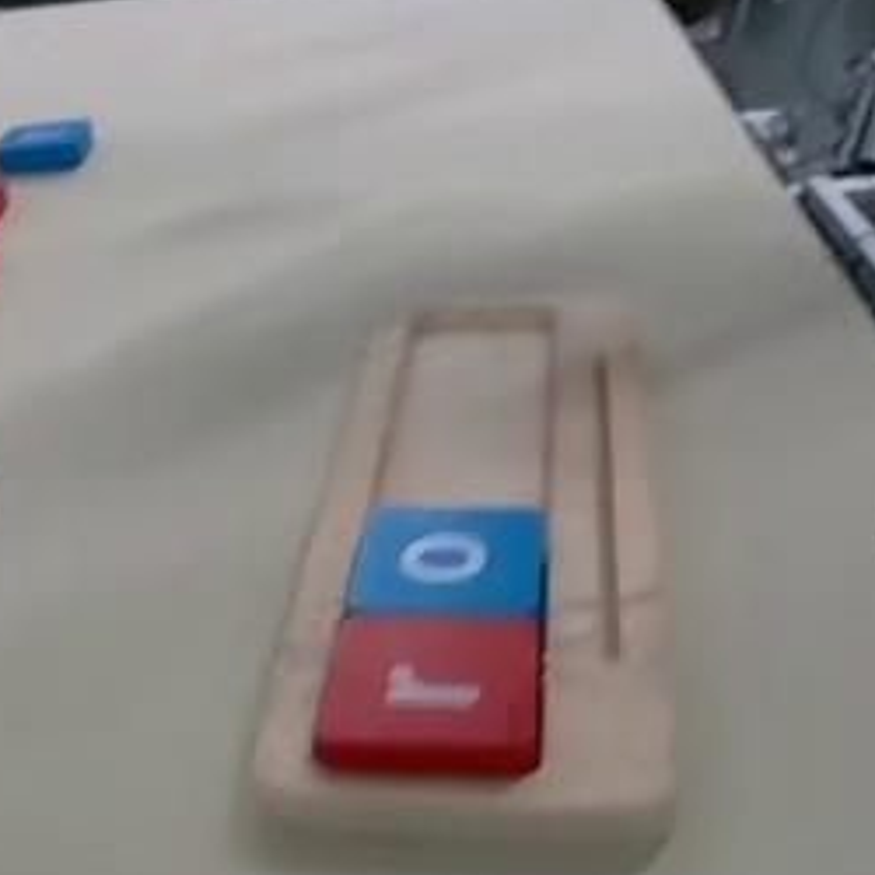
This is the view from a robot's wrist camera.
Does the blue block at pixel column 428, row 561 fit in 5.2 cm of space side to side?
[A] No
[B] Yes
B
